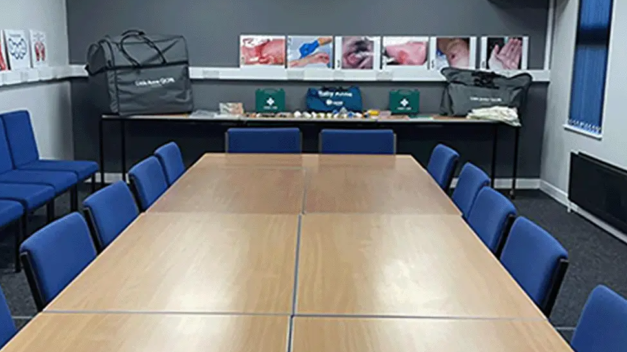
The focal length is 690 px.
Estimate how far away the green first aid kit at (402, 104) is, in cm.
720.7
